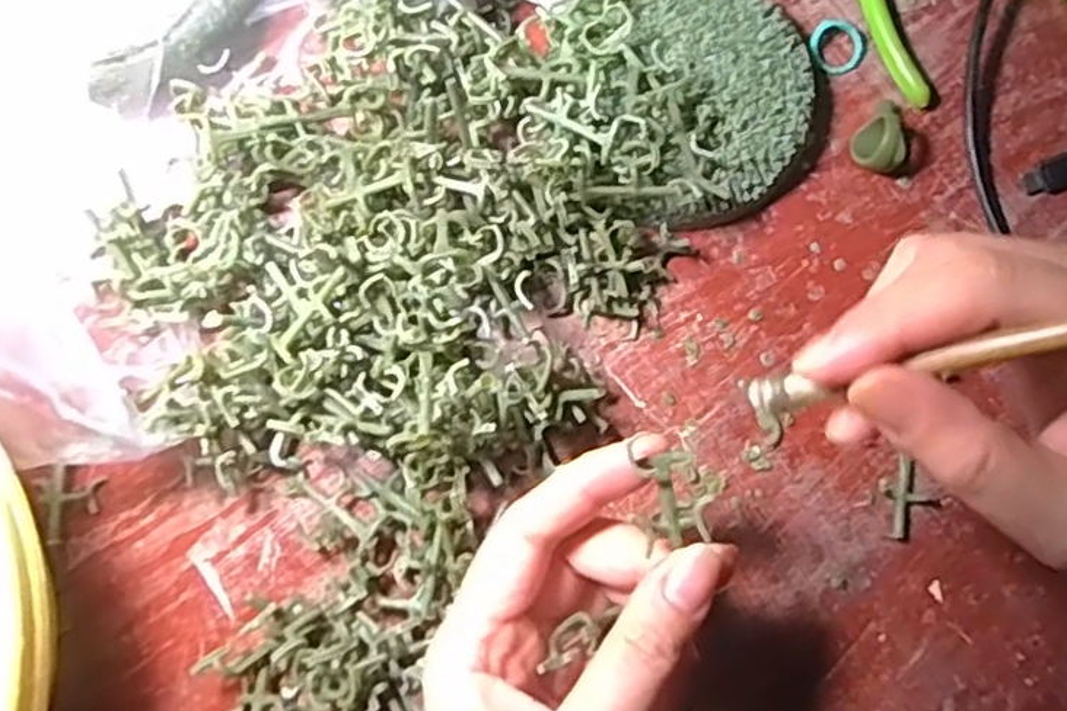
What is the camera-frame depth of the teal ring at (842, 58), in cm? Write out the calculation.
Edges: (836, 17), (836, 78)
True size across the view ~ 2.5 cm
Size in the image = 78 - 17 = 61 px
Focal length ~ 840 px
Distance = focal length * true size / size in the image = 840 * 2.5 / 61 = 34.4 cm
